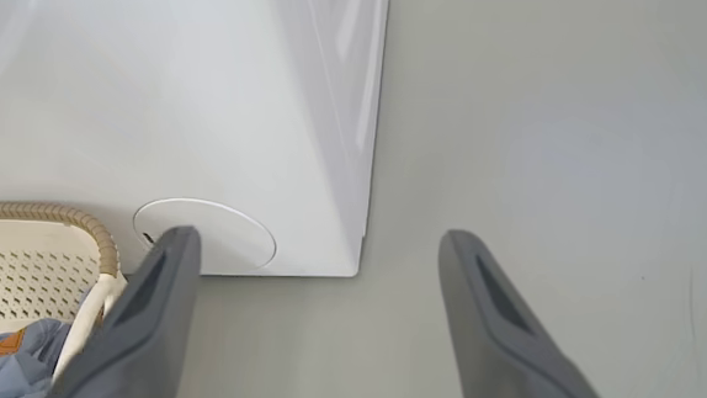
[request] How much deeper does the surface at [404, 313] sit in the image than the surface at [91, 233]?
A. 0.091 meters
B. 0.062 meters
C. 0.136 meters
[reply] B
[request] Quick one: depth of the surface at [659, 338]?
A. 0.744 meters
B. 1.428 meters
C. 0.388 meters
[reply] C
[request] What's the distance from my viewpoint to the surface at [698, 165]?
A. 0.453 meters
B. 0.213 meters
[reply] A
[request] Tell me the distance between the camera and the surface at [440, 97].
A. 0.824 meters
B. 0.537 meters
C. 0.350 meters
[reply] B
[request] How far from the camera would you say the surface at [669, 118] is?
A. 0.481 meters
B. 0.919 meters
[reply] A
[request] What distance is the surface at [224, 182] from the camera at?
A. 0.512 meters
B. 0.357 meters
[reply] B
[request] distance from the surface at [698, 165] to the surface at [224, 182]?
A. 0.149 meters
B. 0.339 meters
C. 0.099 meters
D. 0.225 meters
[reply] B
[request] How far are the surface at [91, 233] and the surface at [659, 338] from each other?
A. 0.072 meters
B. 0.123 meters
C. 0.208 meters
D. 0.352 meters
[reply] D
